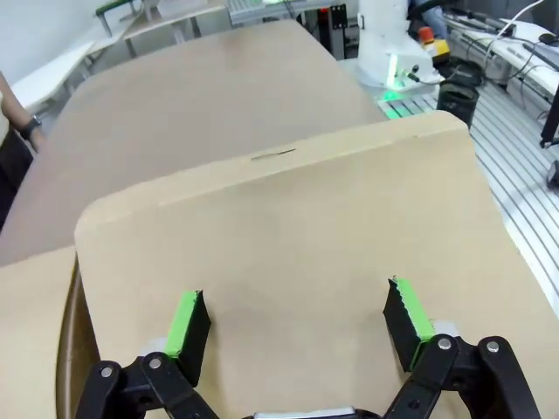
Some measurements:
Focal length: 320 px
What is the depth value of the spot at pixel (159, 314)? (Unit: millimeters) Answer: It's about 143 millimeters away.
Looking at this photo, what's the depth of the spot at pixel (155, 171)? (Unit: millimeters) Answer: It's roughly 375 millimeters from the lens.
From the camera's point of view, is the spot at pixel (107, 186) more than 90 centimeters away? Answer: no
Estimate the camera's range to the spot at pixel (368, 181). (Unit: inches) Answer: Estimated at 6.4 inches.
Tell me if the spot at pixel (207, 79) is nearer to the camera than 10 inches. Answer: no
